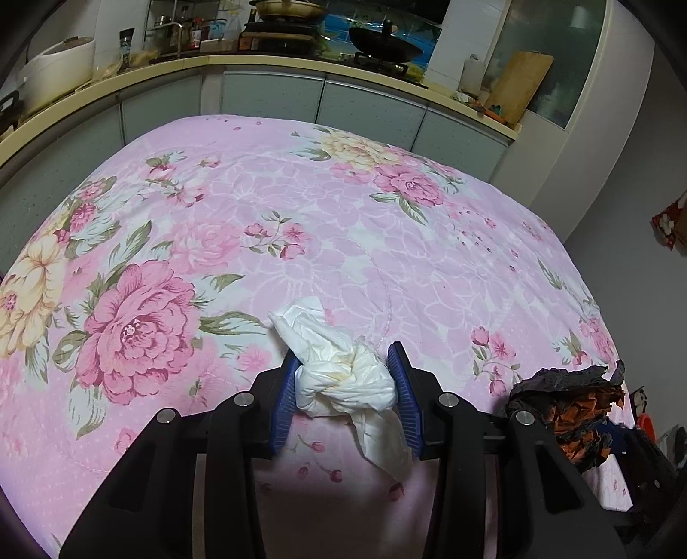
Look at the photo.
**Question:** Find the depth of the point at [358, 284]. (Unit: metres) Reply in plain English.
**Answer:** In this image, the depth of the point at [358, 284] is roughly 0.158 metres.

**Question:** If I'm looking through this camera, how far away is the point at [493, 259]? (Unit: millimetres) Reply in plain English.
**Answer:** The estimated depth of the point at [493, 259] from the camera is 213 millimetres.

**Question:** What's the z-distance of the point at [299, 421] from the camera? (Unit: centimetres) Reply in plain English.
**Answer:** The distance between the lens and the point at [299, 421] is 10.2 centimetres.

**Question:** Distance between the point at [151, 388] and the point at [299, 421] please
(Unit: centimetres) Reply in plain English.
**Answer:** Measured in 3D, the distance from the point at [151, 388] to the point at [299, 421] is 7.0 centimetres.

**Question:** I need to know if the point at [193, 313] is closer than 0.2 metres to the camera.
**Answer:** Yep

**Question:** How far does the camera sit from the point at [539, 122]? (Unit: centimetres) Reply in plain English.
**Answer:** The camera sees the point at [539, 122] at a depth of 61.2 centimetres.

